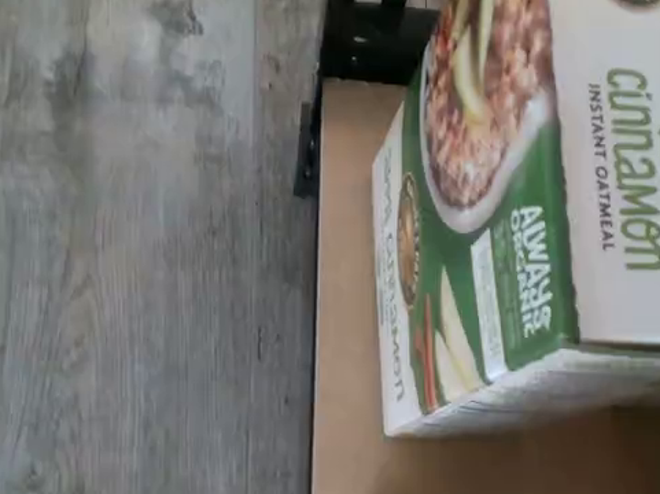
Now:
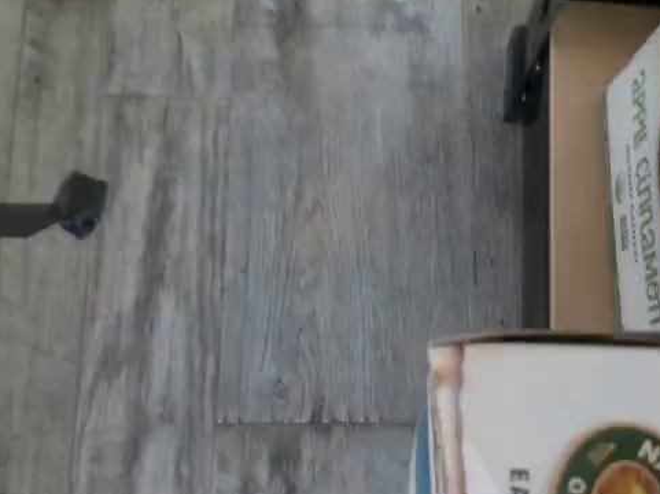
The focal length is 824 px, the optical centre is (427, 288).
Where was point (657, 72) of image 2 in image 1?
[397, 149]
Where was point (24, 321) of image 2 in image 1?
out of view
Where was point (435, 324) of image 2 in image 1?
[214, 402]
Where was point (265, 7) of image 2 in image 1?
[44, 78]
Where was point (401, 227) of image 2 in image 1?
[180, 302]
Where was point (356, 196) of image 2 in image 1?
[132, 271]
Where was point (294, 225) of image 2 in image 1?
[61, 301]
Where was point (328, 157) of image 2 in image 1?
[104, 229]
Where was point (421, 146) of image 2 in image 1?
[206, 219]
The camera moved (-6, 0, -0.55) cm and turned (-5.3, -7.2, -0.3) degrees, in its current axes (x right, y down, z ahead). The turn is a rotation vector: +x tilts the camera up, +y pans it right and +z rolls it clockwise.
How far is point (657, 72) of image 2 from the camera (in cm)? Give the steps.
Same point in image 1: (397, 149)
Lens distortion: small
Corrected for the turn = (397, 149) rotated by (5.3, 7.2, 0.3) degrees = (502, 69)
Parallax in x = 502 - 657 = -155 px
Pixels from centre = 502 - 427 = 75 px
Depth = (focal length · move right - pixels from centre · move ahead) / parallax = (824 · (-6) - 75 · (-0.55)) / (-155) = (-4944 - (-41.25)) / (-155) = -4902.75 / (-155) = 31.6 cm
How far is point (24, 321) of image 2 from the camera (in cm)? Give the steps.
Same point in image 1: out of view, so can't triangulate
Estimated depth ≈ 43.2 cm
